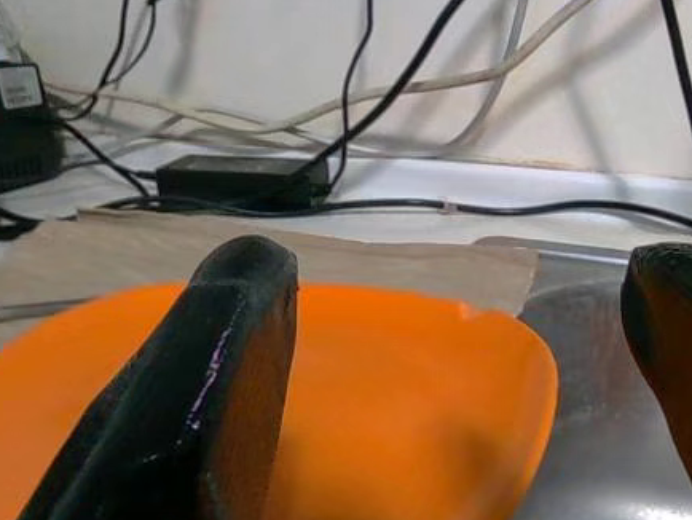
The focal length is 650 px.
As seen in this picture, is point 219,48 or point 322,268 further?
point 219,48

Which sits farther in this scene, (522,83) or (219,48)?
(219,48)

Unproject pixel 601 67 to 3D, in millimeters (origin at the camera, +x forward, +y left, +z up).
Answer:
(440, -187, 141)

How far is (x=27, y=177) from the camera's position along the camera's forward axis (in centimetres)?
60.1

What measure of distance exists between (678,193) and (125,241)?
393 mm

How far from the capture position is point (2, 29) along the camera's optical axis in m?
0.64

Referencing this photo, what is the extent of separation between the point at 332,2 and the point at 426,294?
0.929ft

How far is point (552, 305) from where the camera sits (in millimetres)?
373

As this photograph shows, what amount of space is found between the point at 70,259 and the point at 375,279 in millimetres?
196

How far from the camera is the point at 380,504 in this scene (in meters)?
0.19

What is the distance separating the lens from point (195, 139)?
588 mm

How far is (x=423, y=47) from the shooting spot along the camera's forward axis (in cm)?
40.3

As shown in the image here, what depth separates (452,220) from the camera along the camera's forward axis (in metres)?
0.48

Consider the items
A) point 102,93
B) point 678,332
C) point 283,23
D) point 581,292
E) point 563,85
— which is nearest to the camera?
point 678,332

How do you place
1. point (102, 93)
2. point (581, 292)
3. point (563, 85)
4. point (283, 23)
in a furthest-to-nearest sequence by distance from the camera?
point (102, 93) → point (283, 23) → point (563, 85) → point (581, 292)

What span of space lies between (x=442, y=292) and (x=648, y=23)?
255 millimetres

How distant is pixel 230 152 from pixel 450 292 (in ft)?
0.99

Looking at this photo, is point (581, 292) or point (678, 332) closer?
point (678, 332)

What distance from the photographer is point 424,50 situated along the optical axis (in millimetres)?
403

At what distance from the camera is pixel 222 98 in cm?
57.3

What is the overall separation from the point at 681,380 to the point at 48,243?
42.9 cm

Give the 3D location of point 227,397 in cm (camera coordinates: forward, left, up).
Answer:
(6.7, 1.2, -1.4)

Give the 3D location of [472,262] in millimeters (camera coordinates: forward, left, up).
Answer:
(376, -76, -1)
